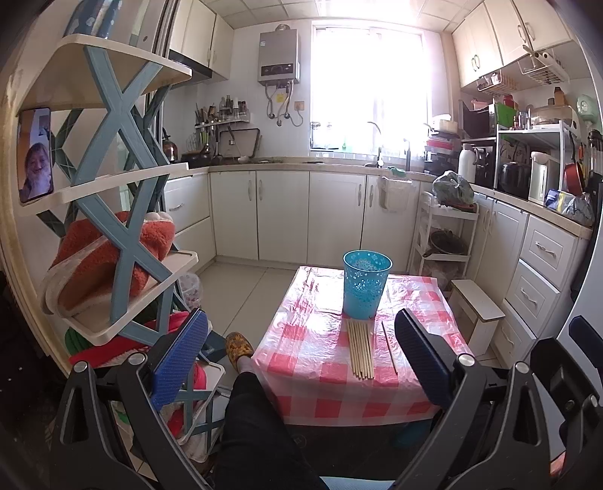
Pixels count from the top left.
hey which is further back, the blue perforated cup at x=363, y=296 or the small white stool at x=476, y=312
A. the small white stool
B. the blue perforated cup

A

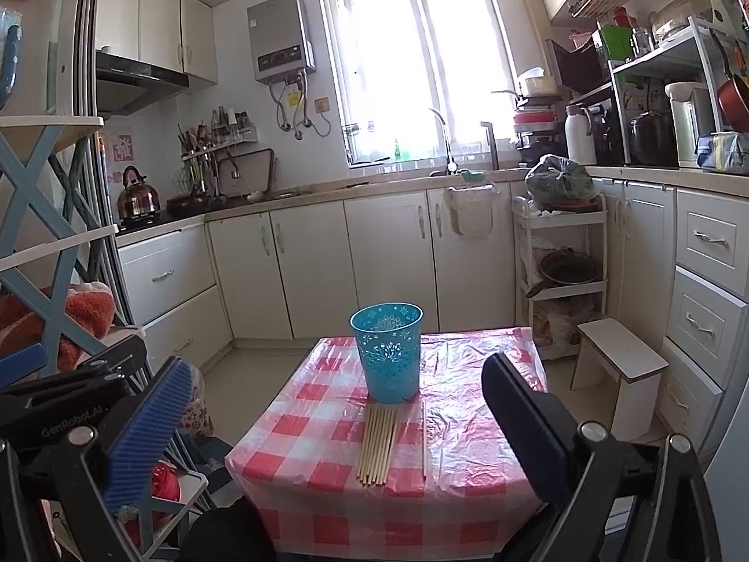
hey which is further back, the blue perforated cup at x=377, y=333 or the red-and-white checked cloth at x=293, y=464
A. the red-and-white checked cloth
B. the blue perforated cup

B

